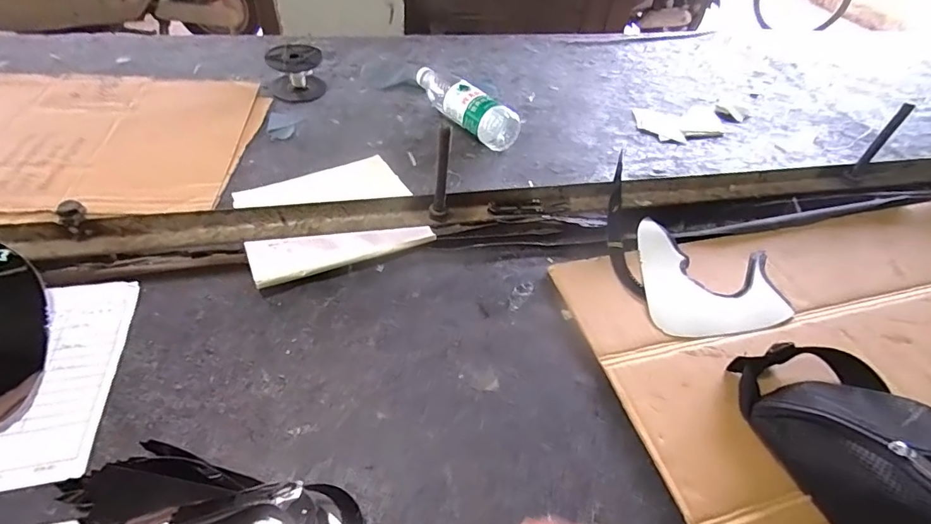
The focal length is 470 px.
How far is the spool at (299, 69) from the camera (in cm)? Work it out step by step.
Edges: (268, 86), (326, 86)
Physical size ≈ 10.0 cm
Apparent size = 326 - 268 = 58 px
Depth = focal length × physical size / apparent size = 470 × 10.0 / 58 = 81.0 cm
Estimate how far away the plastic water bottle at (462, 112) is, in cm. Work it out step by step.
Edges: (416, 73), (516, 139)
Physical size ≈ 20.1 cm
Apparent size = √((516 - 416)² + (139 - 73)²) = 120 px
Depth = focal length × physical size / apparent size = 470 × 20.1 / 120 = 78.7 cm
